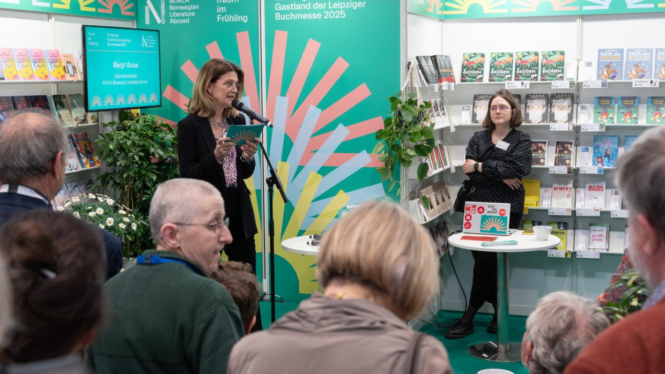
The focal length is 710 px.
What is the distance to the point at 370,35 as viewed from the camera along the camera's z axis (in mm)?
5297

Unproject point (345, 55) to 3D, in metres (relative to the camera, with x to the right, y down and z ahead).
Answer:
(0.10, -1.00, 5.42)

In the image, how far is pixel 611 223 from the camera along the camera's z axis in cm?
573

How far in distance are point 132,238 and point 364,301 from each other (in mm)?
4170

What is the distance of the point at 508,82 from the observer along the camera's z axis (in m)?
5.57

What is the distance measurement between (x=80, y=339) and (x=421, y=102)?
13.4 feet

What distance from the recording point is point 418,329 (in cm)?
551

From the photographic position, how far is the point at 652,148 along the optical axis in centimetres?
135

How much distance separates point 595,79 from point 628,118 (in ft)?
1.30

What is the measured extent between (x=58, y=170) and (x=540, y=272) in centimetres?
448

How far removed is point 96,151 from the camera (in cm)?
585

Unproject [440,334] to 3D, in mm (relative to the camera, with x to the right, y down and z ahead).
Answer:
(828, 1132, 5449)

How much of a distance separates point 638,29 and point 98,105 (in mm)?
4189

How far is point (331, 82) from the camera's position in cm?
549

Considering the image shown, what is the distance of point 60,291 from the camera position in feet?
3.97

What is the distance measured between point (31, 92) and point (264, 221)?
2044 millimetres

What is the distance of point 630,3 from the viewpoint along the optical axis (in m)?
5.48

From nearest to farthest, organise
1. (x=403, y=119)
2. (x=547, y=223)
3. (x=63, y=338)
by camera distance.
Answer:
(x=63, y=338) < (x=403, y=119) < (x=547, y=223)

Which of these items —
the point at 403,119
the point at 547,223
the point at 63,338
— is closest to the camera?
the point at 63,338

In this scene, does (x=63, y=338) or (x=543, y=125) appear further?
(x=543, y=125)

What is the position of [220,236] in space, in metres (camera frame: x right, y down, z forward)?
(-0.34, 0.15, 2.16)

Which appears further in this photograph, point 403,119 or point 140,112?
point 140,112
